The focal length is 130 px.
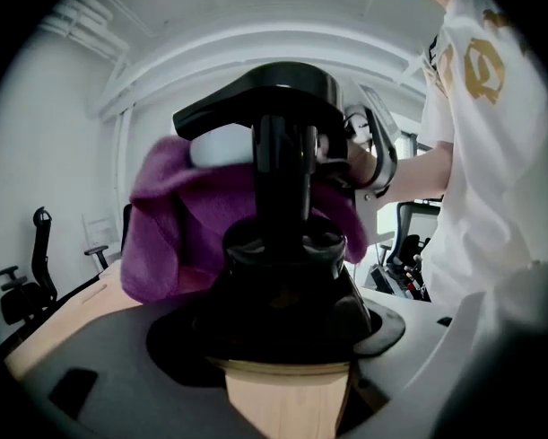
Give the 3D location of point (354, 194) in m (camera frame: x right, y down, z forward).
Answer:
(0.070, -0.022, 0.106)

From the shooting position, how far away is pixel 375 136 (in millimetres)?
85

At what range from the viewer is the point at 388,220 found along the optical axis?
3.904ft

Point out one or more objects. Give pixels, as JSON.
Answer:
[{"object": "black soap dispenser", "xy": [284, 268]}]

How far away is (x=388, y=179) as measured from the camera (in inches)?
3.76

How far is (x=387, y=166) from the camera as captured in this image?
0.089 meters

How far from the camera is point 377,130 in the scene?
83 mm

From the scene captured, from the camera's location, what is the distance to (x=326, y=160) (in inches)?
3.29

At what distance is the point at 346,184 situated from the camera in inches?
4.28

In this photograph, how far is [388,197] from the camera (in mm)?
123
